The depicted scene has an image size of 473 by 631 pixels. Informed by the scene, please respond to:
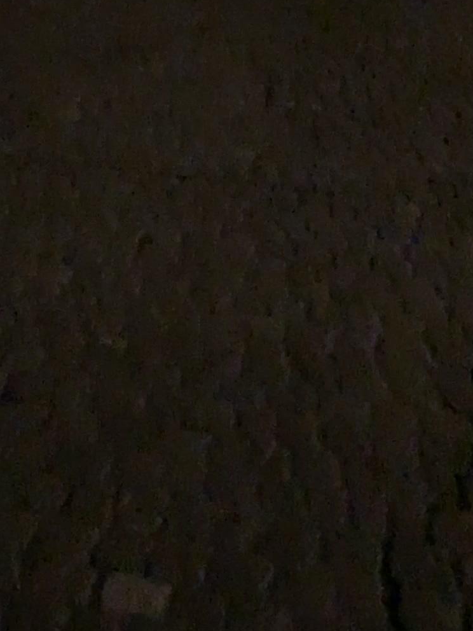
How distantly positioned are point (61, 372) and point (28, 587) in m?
0.63

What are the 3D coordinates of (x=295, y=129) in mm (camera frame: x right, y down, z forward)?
(218, -681, 3724)

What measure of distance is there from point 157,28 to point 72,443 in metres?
3.31

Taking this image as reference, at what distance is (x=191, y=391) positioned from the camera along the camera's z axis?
7.14ft

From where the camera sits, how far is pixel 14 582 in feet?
5.44

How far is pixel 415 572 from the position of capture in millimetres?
1770

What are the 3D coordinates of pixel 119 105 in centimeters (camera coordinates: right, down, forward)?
(-44, -80, 383)

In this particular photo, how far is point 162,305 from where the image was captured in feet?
8.19

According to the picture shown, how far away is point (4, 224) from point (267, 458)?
1211mm

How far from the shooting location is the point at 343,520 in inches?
73.5

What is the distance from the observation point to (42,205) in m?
2.97

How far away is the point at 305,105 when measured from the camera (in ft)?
13.1

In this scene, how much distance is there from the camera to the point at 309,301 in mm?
2577

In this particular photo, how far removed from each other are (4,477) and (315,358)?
783 millimetres

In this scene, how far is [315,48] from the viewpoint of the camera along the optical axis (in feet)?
15.5

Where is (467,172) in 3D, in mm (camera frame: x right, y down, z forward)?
(777, -484, 3485)
